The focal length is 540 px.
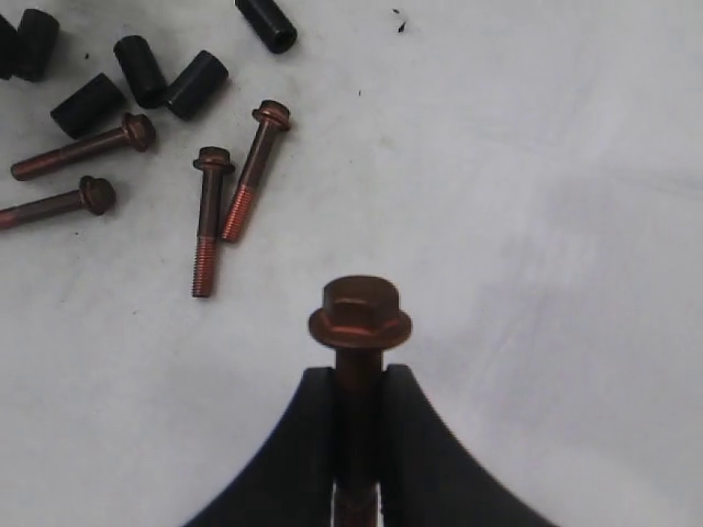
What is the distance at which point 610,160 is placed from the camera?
0.267 meters

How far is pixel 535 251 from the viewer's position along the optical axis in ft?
0.851

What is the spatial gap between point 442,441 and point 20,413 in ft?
0.793

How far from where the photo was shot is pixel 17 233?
0.880 ft

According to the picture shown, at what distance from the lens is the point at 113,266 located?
0.867 feet

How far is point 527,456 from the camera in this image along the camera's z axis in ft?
0.789

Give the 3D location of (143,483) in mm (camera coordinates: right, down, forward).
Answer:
(-95, 109, 243)

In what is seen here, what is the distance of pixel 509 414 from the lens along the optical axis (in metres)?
0.244

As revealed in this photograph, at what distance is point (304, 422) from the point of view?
90 mm

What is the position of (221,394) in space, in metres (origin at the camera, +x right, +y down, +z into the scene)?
(-0.062, 0.072, 0.250)

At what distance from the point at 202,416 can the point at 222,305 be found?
5.1cm

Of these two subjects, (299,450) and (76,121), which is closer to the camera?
(299,450)

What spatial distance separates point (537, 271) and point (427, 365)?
69 mm

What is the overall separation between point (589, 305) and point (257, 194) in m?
0.168

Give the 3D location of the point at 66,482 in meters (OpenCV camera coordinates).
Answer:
(-0.130, 0.109, 0.244)

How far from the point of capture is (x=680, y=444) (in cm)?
23.9

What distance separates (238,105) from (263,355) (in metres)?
0.127

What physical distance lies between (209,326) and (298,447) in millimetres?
184

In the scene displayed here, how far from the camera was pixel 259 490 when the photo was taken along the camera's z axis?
0.237 ft

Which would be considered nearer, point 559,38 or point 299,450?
point 299,450
